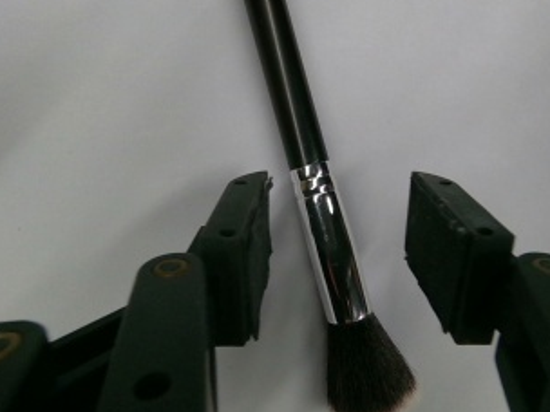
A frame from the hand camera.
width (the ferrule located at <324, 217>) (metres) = 0.012
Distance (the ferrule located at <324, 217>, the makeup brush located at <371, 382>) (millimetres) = 47
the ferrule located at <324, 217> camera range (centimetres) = 11.1
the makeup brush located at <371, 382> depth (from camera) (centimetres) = 10.7
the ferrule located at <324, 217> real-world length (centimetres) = 4.6
